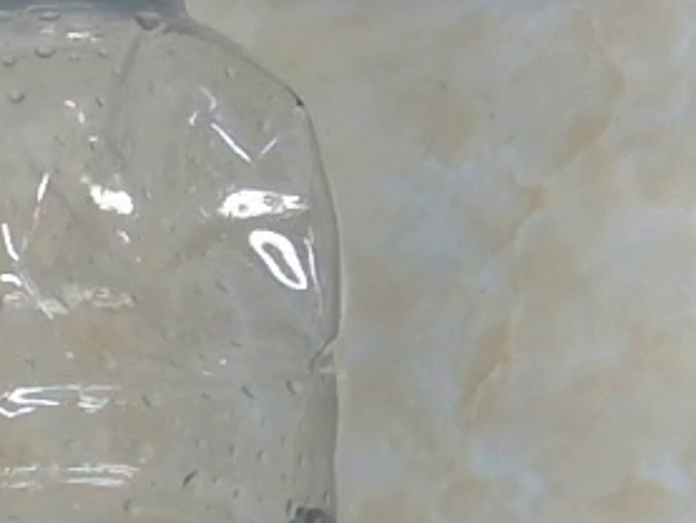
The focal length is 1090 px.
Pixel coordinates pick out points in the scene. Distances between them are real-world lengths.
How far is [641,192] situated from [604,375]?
45 millimetres

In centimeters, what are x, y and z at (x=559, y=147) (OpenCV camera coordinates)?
(4.9, -2.7, 29.4)

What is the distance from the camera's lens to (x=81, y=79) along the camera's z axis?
0.308ft

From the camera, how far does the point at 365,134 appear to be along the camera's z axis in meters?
0.310

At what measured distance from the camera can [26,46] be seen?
0.309 ft

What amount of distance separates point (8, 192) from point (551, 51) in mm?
232

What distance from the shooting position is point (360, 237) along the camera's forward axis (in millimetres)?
302

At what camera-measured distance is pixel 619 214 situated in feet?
0.935

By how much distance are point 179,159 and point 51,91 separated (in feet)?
0.041

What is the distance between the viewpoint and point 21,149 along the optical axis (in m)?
0.091

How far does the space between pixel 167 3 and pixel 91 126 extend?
19 mm

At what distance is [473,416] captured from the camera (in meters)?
0.278

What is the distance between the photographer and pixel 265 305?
0.099 metres

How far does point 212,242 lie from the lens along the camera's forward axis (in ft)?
0.311

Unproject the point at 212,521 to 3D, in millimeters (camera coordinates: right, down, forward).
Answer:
(-12, 22, 93)

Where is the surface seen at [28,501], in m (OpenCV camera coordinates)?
(-0.026, 0.020, 0.087)
